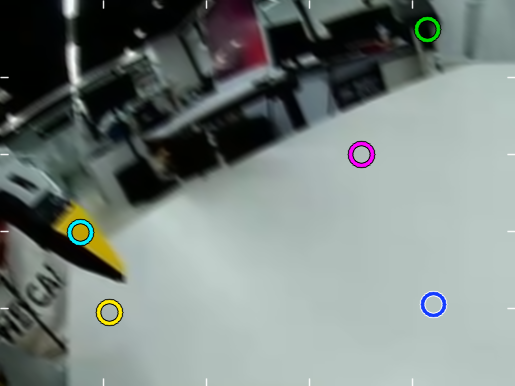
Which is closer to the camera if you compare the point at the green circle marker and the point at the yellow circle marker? the point at the yellow circle marker
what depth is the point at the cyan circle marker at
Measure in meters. 0.165 meters
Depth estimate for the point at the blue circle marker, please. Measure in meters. 0.170 meters
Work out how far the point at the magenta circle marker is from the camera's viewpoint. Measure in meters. 0.409 meters
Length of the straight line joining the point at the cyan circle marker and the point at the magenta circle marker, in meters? 0.332 meters
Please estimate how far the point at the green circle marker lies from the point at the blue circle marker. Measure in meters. 2.231 meters
